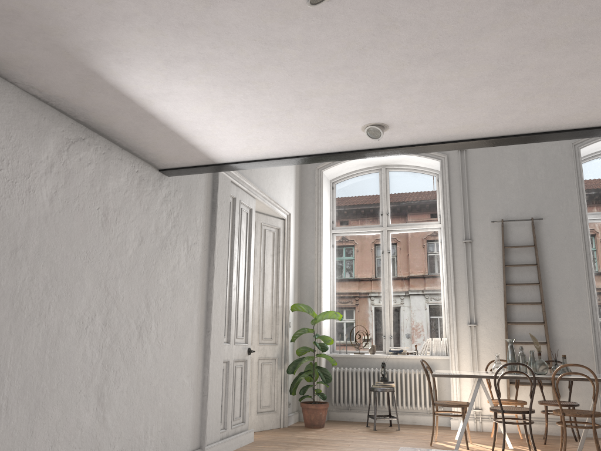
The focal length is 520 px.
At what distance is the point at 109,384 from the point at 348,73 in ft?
8.48

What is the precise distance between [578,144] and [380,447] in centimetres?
487

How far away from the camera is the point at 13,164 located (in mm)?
2891

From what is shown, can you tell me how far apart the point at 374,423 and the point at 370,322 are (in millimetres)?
1655

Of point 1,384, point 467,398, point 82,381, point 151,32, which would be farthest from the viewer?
point 467,398

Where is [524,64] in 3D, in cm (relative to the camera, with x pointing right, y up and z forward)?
(114, 84, 264)

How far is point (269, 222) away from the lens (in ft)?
23.6

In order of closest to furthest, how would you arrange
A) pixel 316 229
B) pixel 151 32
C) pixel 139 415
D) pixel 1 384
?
pixel 151 32 → pixel 1 384 → pixel 139 415 → pixel 316 229

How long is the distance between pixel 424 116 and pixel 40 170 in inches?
92.1

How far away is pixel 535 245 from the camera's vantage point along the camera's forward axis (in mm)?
6961

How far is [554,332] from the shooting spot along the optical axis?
6763 millimetres

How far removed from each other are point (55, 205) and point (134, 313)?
1.08m

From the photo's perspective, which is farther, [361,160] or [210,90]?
[361,160]

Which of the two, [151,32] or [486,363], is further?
[486,363]

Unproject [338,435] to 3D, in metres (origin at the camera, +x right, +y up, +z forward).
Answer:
(0.46, -2.49, 6.32)

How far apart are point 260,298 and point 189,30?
4.81 meters

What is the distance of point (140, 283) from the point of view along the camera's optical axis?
3.98 meters

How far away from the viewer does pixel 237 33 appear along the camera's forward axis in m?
2.40

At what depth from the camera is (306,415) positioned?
6.87m

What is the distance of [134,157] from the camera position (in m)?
3.99

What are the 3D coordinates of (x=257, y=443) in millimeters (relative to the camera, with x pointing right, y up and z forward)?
(-471, -2357, 5761)

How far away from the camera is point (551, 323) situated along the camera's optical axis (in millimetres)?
6796

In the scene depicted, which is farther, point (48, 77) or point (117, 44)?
point (48, 77)
